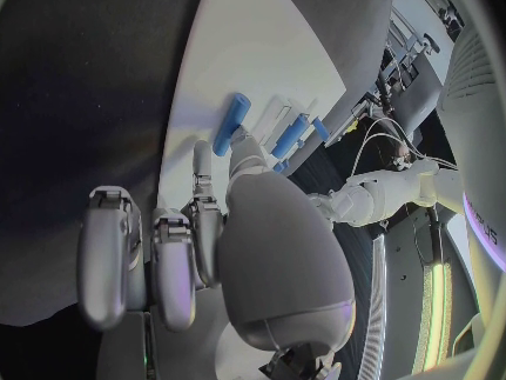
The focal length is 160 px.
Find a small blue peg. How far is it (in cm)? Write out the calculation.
Pixel: (233, 125)
Endpoints: (215, 153), (244, 95)
Size in the image = sqrt((244 - 215)**2 + (153 - 95)**2) = 65 px
Physical size ~ 5.2 cm
Depth = focal length * physical size / size in the image = 160 * 5.2 / 65 = 12.8 cm
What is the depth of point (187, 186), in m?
0.18
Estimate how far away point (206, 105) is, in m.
0.11
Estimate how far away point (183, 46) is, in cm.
6.8
